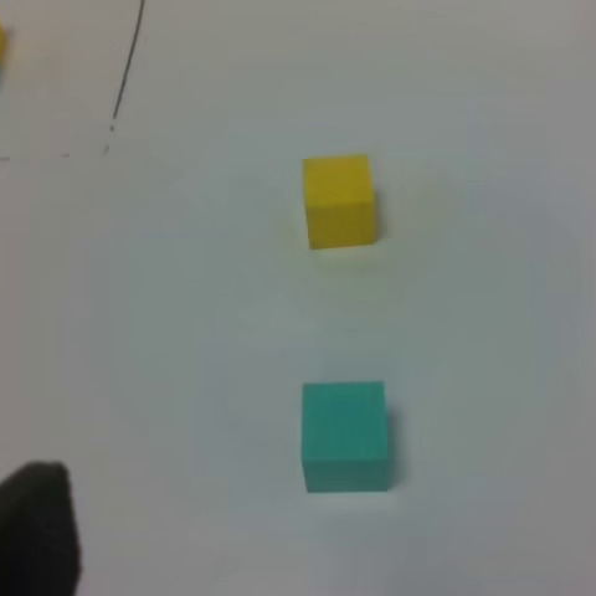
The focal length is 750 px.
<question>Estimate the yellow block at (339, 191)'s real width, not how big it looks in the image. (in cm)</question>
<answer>~3.7 cm</answer>
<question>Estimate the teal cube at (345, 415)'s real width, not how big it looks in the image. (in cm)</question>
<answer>~3.7 cm</answer>
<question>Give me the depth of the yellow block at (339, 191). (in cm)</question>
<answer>~40.9 cm</answer>
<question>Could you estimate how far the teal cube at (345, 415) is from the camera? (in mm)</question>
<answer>~331 mm</answer>
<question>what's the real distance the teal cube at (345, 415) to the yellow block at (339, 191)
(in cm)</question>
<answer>~13.5 cm</answer>
